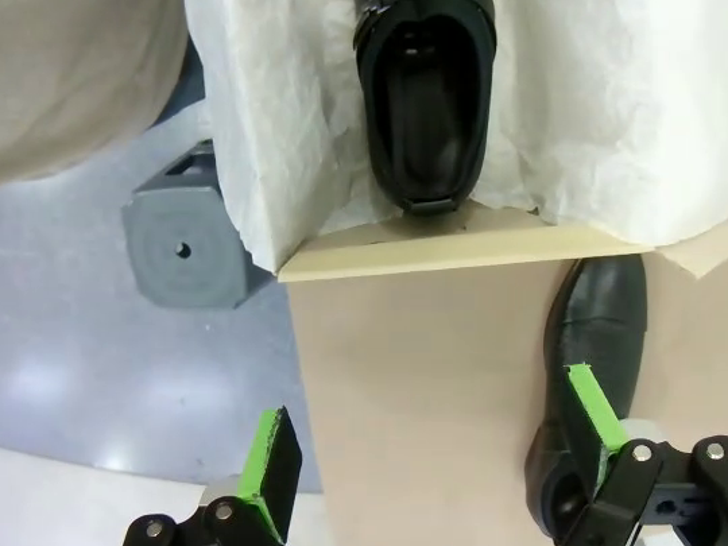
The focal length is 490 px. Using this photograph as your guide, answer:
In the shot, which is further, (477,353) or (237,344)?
(237,344)

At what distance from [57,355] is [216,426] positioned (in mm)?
711

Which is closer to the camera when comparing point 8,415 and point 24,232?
point 24,232

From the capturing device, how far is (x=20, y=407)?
5.967 feet

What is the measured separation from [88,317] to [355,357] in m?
1.501

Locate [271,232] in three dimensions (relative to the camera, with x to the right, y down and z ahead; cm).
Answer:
(-5.0, -2.2, 26.4)

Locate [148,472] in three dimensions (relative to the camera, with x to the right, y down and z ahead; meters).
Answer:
(-0.913, 0.854, 1.835)

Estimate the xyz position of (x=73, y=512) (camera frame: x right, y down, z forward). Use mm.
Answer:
(-1512, 1261, 2031)

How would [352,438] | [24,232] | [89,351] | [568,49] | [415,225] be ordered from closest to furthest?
[568,49]
[415,225]
[352,438]
[24,232]
[89,351]

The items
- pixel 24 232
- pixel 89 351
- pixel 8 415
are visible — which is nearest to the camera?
pixel 24 232

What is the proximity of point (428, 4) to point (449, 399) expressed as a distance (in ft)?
1.062

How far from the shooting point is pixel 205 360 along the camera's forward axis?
155.8 centimetres

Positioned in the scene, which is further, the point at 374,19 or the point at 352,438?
the point at 352,438

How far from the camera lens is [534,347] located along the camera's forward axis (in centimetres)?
39.7

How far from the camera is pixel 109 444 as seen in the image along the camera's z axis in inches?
71.06

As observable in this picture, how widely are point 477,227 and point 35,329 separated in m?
1.916

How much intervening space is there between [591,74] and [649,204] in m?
0.078

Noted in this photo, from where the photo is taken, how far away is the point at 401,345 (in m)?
0.408

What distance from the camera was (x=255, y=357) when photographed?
5.019ft

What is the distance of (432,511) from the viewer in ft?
1.582

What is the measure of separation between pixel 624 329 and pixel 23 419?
2.446m

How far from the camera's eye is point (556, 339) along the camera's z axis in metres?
0.358

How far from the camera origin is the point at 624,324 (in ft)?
1.113
